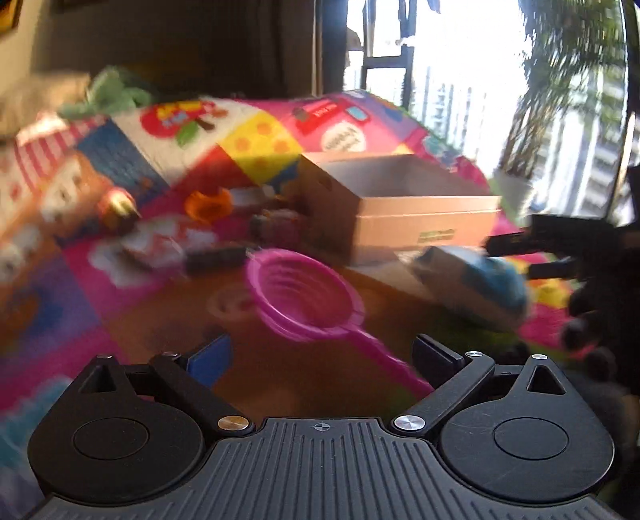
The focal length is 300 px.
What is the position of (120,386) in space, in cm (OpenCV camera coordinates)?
(-5.7, 3.5, 6.7)

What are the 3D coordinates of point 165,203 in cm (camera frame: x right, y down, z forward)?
(-22.6, -8.7, 39.1)

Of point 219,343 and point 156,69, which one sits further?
point 156,69

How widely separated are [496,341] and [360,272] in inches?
5.50

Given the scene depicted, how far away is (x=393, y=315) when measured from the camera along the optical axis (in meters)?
0.232

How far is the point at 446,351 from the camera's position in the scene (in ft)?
0.357

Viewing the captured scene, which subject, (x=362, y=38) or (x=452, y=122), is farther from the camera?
(x=362, y=38)

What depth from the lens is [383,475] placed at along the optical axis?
44 millimetres

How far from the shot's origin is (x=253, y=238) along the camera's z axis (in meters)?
0.322

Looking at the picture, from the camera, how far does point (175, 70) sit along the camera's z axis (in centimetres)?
76.8

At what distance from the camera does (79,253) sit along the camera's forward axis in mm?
279

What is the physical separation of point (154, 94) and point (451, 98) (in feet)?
7.986

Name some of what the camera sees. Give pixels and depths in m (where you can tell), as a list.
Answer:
- box (400, 208): 0.272 m
- orange toy (208, 204): 0.351 m
- pink sieve (304, 296)
- small red toy (118, 204): 0.303 m
- mat (280, 140): 0.447 m
- dark bar (216, 260): 0.263 m

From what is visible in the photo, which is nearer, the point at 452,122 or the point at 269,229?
the point at 269,229

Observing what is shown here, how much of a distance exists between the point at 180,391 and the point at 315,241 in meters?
0.268

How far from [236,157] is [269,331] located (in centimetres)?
31.6

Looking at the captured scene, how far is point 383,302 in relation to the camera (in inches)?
9.64

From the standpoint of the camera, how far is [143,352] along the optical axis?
0.581ft
